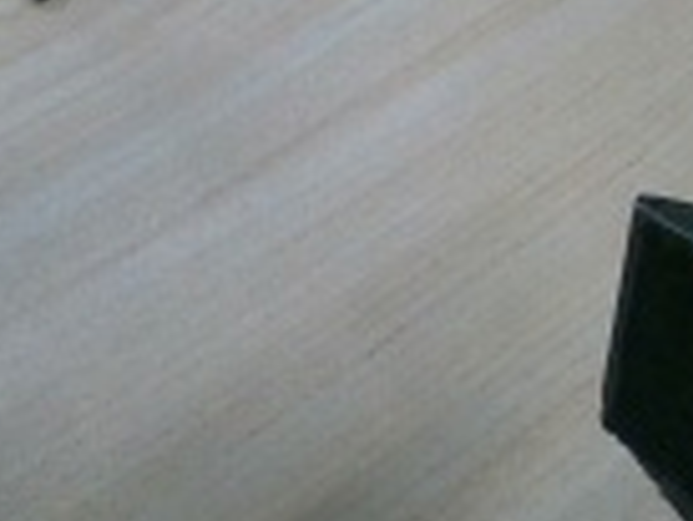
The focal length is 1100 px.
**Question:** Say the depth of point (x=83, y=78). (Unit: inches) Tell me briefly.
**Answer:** The z-distance from the camera to point (x=83, y=78) is 5.8 inches.

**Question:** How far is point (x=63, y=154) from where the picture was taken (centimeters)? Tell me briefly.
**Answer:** Looking through the camera, point (x=63, y=154) is about 14.1 centimeters away.

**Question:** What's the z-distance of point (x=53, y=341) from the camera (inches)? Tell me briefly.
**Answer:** Point (x=53, y=341) is at a depth of 5.1 inches.

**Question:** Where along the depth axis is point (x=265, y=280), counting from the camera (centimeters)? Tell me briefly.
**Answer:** Point (x=265, y=280) lies at roughly 14.1 centimeters from the camera.

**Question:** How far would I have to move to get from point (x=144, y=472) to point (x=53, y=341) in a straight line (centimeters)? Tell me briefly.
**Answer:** In the real scene, point (x=144, y=472) and point (x=53, y=341) are separated by 1.9 centimeters, point to point.

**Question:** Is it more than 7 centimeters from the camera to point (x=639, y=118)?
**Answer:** yep

